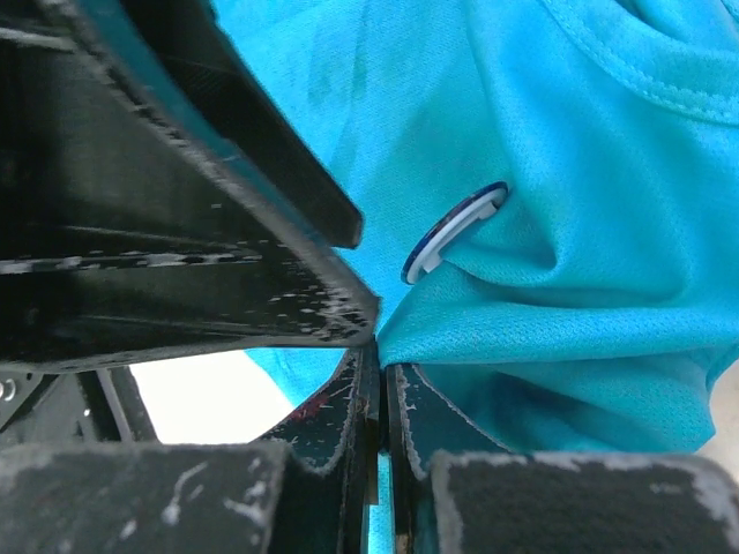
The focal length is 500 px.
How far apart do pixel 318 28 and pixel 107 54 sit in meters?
0.18

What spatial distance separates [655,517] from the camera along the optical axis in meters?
0.03

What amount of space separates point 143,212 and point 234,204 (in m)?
0.02

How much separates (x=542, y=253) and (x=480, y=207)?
0.02 metres

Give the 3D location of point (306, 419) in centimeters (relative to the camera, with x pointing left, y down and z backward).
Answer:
(1.1, 2.5, -8.7)

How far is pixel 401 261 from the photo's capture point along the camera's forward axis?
7.81 inches

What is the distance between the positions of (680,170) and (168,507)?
12.4 cm

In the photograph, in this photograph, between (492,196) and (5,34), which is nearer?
(5,34)

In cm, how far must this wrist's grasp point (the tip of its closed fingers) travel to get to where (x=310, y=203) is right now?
5.4

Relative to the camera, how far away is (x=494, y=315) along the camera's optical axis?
11.7 cm

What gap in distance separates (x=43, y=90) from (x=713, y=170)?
13.3 centimetres

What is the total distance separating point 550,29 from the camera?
13.8 centimetres

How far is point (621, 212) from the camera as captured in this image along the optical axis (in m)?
0.12

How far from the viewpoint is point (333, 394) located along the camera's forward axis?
0.10 m

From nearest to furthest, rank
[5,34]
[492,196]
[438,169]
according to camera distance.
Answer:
[5,34]
[492,196]
[438,169]

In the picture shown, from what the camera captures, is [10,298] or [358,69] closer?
[10,298]

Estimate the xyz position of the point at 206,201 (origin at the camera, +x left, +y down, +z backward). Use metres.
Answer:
(0.032, -0.015, -0.101)

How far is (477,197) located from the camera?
143 mm

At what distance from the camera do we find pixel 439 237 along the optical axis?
143 mm

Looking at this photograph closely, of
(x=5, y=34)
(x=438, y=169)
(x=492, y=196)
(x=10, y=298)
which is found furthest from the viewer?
(x=438, y=169)

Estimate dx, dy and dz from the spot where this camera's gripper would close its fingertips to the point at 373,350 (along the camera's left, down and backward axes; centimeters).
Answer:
(0.3, -0.3, 2.2)

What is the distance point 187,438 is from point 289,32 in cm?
20.6

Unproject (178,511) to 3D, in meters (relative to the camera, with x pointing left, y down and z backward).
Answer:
(0.012, 0.015, -0.031)

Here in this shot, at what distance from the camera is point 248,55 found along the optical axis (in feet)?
0.84

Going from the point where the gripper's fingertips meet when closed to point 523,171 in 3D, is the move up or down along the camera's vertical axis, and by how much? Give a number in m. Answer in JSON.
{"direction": "up", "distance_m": 0.049}

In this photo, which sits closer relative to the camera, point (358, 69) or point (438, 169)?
point (438, 169)

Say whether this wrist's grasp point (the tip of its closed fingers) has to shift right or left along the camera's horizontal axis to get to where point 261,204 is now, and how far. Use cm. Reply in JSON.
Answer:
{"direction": "left", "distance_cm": 2.6}
